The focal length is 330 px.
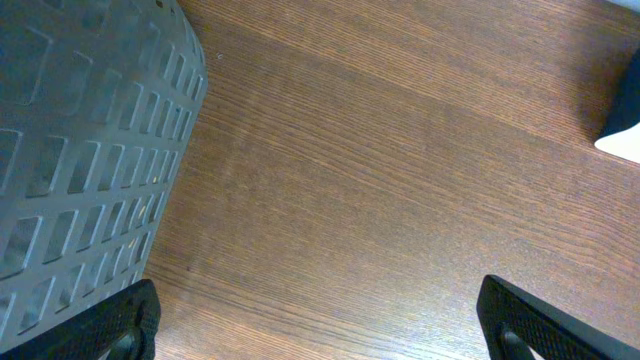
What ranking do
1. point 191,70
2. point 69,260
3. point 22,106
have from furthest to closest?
point 191,70
point 69,260
point 22,106

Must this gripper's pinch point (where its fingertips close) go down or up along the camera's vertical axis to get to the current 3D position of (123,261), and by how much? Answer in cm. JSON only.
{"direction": "down", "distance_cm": 2.7}

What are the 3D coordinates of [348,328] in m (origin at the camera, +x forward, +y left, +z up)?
(0.328, -0.028, -0.150)

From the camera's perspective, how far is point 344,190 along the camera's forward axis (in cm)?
32.7

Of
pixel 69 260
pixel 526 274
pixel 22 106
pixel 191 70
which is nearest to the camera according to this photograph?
pixel 22 106

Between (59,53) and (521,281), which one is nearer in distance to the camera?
(59,53)

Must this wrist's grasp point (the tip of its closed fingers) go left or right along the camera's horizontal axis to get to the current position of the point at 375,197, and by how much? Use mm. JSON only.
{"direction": "right", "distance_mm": 56}

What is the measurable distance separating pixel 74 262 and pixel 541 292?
0.40 m

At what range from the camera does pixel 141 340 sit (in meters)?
0.09

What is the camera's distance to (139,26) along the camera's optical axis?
0.548 feet

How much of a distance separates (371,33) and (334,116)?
9.2cm

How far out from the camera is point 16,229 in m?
0.13

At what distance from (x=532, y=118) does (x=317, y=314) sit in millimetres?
294

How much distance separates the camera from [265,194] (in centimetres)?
32.8

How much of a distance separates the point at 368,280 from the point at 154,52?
0.27 metres

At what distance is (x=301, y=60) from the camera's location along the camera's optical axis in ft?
1.07

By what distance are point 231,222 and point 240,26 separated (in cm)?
19.9

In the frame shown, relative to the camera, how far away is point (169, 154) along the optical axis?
266 millimetres

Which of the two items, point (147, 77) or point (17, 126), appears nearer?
point (17, 126)

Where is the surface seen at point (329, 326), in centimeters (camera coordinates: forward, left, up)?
(32.8, -0.8, -14.8)

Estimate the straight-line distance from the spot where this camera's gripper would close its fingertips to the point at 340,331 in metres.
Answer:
0.26

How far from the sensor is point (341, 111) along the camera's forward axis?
0.33 m

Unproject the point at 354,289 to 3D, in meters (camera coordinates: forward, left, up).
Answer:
(0.328, -0.034, -0.110)

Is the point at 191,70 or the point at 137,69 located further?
the point at 191,70

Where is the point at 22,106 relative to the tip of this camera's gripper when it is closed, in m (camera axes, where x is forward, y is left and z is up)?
(0.021, 0.107, 0.061)

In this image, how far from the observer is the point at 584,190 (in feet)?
1.07

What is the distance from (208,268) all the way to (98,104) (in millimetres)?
216
